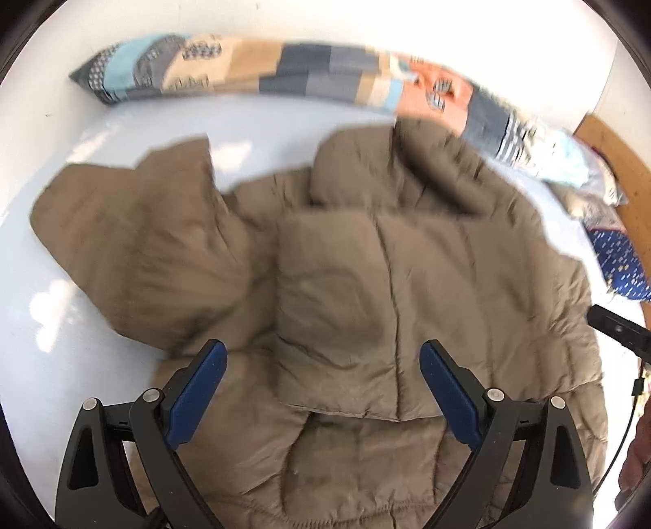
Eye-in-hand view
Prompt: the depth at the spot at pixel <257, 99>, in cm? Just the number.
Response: 44.0

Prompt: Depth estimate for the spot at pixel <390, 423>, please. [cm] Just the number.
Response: 12.8

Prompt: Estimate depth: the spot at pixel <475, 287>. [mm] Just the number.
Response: 152

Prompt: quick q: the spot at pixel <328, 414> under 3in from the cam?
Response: No.

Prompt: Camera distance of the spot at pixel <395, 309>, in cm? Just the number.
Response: 12.9

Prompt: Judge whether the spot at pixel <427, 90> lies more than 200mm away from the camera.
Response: Yes.

